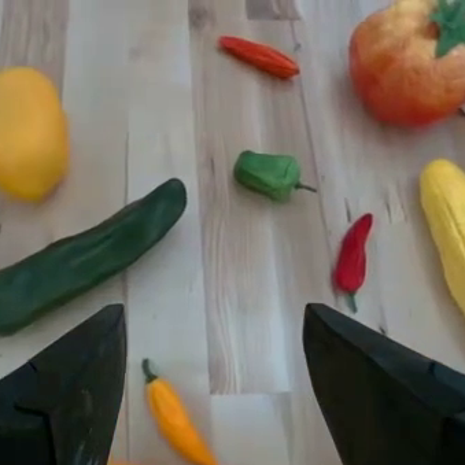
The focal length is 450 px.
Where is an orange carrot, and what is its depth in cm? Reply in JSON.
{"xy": [255, 54], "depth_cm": 30.5}
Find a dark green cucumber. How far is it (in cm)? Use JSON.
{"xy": [36, 285], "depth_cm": 22.2}
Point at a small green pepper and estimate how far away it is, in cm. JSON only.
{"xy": [265, 172], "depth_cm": 26.1}
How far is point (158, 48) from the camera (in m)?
0.314
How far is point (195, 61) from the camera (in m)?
0.312
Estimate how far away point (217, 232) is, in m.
0.270
